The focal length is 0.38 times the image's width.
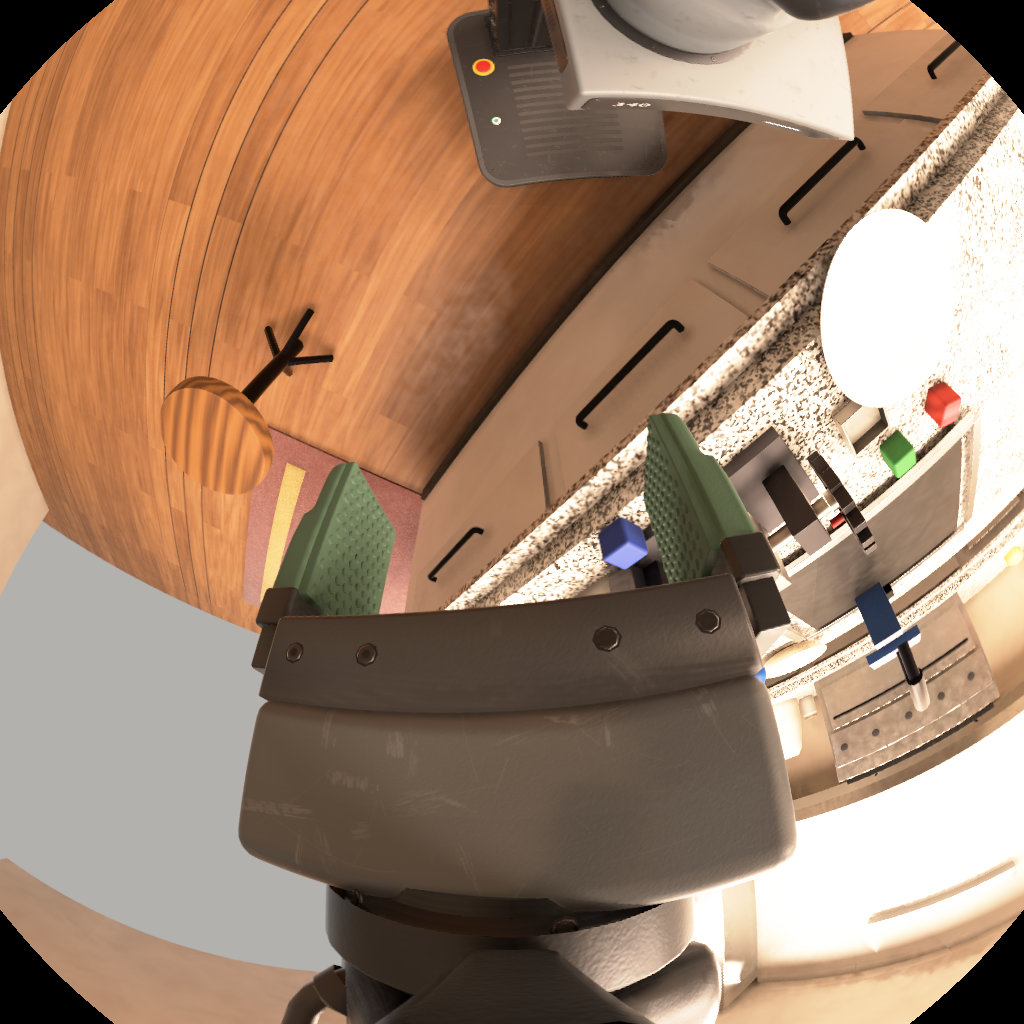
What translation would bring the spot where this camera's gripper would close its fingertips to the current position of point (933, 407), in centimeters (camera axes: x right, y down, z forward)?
(65.3, -15.0, 20.1)

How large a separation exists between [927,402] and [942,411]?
3.7cm

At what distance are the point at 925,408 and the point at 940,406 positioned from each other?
0.137 feet

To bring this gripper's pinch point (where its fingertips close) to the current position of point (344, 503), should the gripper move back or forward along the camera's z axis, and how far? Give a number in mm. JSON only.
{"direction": "back", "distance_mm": 18}

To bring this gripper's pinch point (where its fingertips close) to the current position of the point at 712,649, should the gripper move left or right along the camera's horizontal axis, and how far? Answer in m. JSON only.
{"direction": "right", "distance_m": 0.035}

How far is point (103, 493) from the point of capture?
1649mm

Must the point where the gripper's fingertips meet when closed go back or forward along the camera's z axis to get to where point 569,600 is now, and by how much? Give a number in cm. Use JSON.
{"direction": "back", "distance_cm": 6.4}

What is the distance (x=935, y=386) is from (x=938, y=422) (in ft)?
0.184

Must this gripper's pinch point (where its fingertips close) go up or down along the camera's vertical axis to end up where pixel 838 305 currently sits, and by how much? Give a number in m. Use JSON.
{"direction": "up", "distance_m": 0.210}

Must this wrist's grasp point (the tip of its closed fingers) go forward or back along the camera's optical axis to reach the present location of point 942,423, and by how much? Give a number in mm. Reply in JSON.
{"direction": "forward", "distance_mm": 191}

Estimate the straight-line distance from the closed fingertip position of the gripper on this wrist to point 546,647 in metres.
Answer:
0.077

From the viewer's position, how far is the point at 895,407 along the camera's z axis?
368 mm

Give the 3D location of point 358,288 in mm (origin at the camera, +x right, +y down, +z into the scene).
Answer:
(-503, -733, 1069)

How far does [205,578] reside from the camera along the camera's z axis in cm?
235.6

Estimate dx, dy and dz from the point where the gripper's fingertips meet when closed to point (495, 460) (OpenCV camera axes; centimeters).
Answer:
(-4.7, -14.2, 101.9)

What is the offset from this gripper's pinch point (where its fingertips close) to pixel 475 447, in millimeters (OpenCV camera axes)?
(-128, -218, 1242)

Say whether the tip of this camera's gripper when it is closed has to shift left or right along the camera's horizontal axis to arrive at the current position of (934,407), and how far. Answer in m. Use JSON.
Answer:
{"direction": "right", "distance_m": 0.652}

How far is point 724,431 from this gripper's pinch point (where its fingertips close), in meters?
0.401

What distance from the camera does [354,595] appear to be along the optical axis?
4.32 inches

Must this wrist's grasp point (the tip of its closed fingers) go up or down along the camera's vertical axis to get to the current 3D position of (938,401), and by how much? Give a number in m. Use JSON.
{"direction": "up", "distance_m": 0.155}
